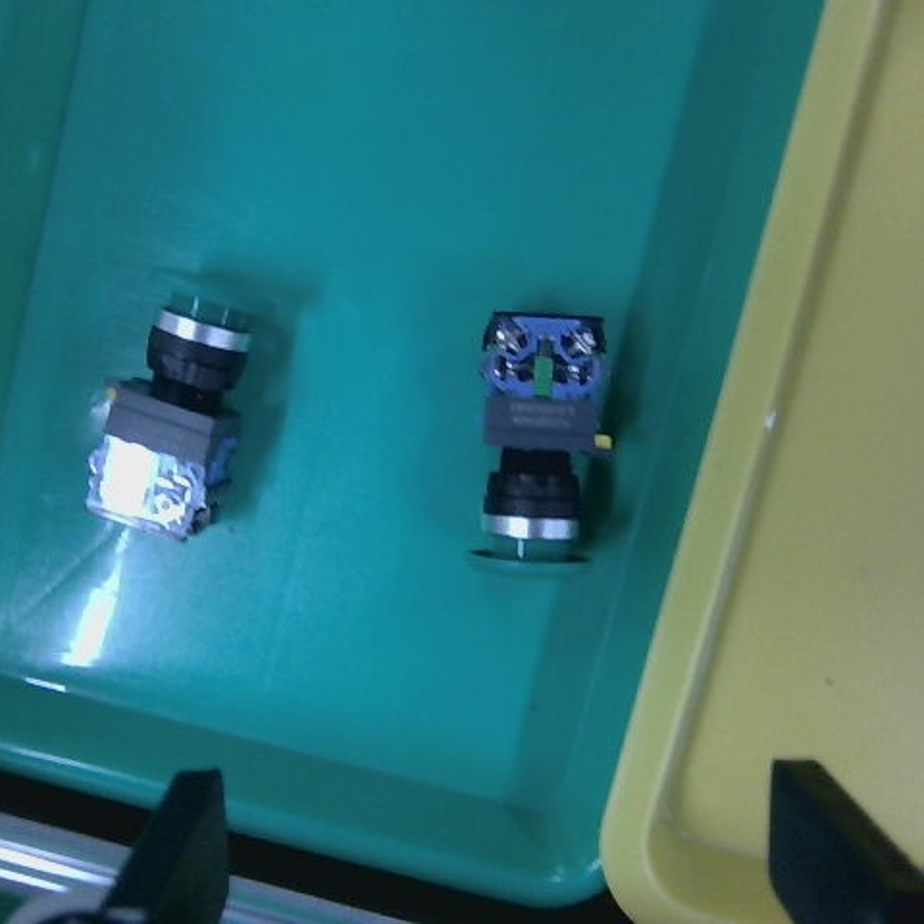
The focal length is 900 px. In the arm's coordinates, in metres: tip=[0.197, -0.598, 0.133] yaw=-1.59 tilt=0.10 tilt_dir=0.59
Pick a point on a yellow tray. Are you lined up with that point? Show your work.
Yellow tray: pixel (847, 624)
Going straight down, the gripper lands at: (488, 627)
Gap right in the picture ≈ 0.113 m
Gap up in the picture ≈ 0.001 m
Picture right, in the arm's axes = (cos(yaw), sin(yaw)) = (cos(-1.59), sin(-1.59)) = (-0.019, -1.000)
Picture up, in the arm's axes = (-sin(yaw), cos(yaw)) = (1.000, -0.019)
Move = gap right × picture right + gap up × picture up = 0.113 × (-0.019, -1.000) + 0.001 × (1.000, -0.019) = (-0.001, -0.113) m
Target = tip + move = (0.197, -0.598) + (-0.001, -0.113) = (0.196, -0.711) m
Distance to move = √((-0.001)² + (-0.113)²) = 0.113 m
Lined up (within 0.02 m)? 0.113 ≥ 0.02, so no
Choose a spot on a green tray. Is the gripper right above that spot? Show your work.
Green tray: pixel (393, 172)
Going straight down, the gripper lands at: (488, 627)
Gap right in the picture ≈ -0.027 m
Gap up in the picture ≈ 0.147 m
Picture right, in the arm's axes = (cos(yaw), sin(yaw)) = (cos(-1.59), sin(-1.59)) = (-0.019, -1.000)
Picture up, in the arm's axes = (-sin(yaw), cos(yaw)) = (1.000, -0.019)
Move = gap right × picture right + gap up × picture up = -0.027 × (-0.019, -1.000) + 0.147 × (1.000, -0.019) = (0.148, 0.024) m
Target = tip + move = (0.197, -0.598) + (0.148, 0.024) = (0.345, -0.574) m
Distance to move = √(0.148² + 0.024²) = 0.150 m
Lined up (within 0.02 m)? 0.150 ≥ 0.02, so no
